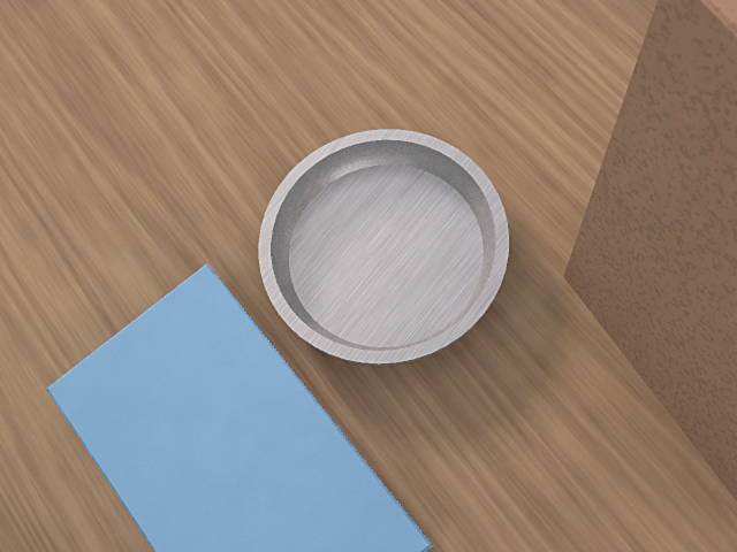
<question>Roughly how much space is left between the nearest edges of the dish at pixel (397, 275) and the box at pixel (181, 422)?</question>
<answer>around 0.9 cm</answer>
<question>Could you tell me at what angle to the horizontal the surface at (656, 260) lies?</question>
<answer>around 90°</answer>
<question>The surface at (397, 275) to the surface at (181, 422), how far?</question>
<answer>around 9.3 cm</answer>
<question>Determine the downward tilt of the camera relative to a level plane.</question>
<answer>around 70°</answer>
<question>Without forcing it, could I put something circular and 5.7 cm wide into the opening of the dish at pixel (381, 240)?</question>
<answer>yes</answer>
